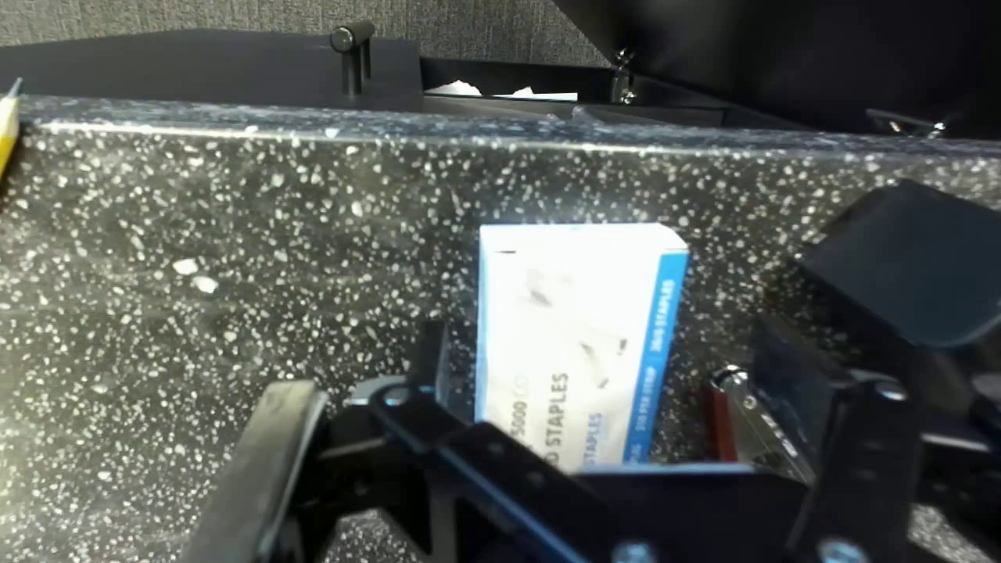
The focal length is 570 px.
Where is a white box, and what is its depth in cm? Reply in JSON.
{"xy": [579, 280], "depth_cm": 15.8}
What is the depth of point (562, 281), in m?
0.157
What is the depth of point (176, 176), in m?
0.153
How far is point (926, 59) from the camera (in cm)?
32.3
